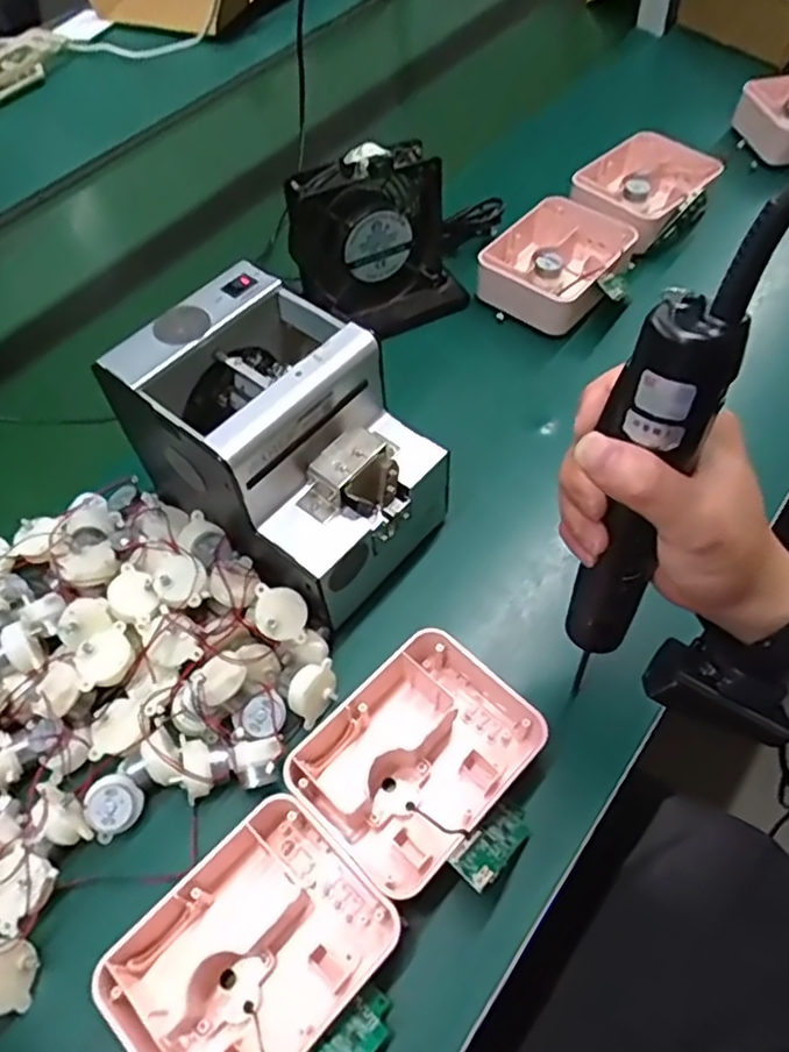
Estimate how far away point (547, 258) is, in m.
0.618
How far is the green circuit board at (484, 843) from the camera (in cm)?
38.4
